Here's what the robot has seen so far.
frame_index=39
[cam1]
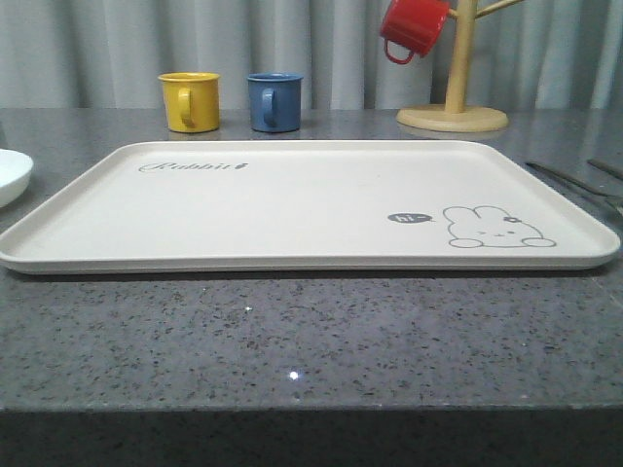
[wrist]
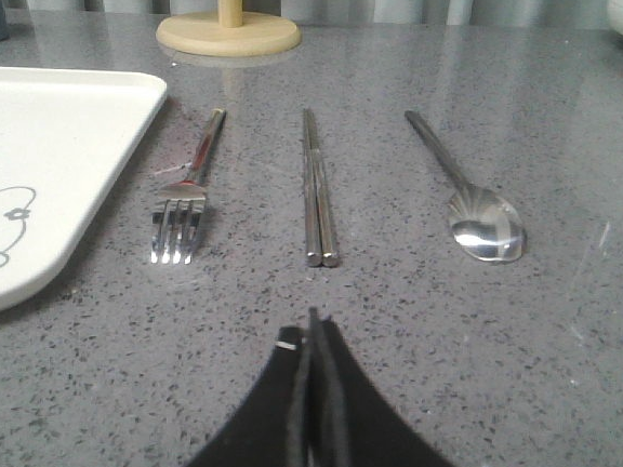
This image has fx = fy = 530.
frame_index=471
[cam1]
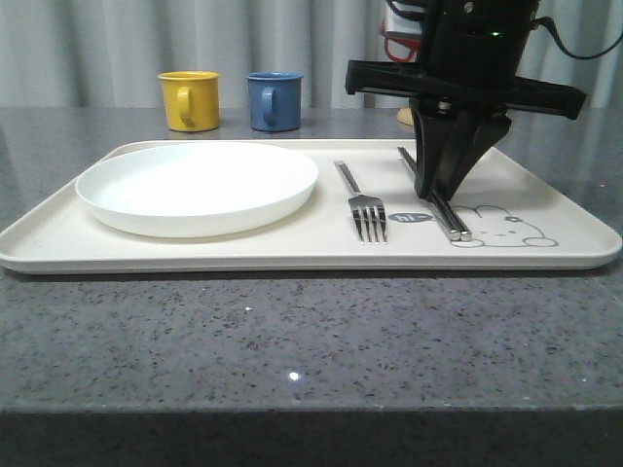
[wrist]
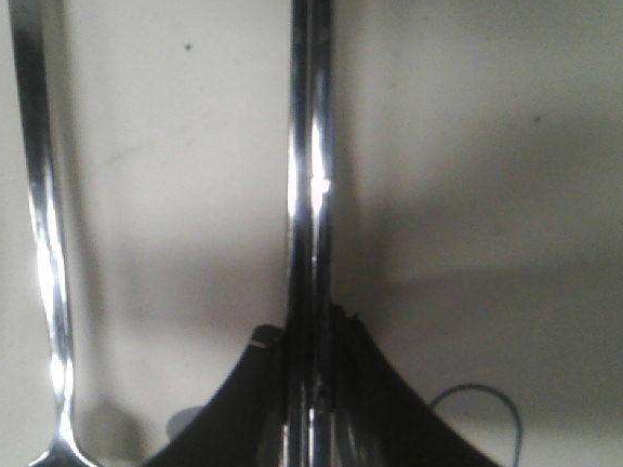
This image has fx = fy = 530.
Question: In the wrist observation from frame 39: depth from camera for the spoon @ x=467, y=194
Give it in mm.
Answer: 294

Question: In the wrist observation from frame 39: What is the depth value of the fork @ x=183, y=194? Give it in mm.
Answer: 258

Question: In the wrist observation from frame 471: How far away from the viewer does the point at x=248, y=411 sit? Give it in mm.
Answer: 80

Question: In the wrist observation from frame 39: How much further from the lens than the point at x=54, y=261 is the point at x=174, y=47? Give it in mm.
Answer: 303

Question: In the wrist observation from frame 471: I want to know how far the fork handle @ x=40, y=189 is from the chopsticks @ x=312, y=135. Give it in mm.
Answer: 66

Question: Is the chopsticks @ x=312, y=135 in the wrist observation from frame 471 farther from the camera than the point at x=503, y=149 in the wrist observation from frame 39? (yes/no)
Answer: no

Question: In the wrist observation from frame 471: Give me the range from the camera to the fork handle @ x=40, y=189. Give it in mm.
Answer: 126

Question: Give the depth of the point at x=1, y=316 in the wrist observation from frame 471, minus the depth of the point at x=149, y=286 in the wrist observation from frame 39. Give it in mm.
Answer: -82

